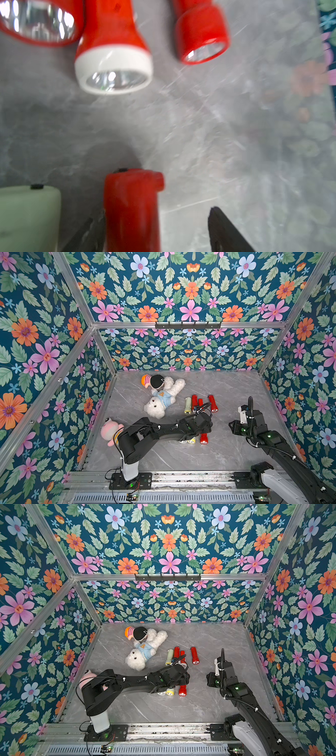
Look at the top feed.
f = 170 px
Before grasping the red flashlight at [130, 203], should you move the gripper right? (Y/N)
N

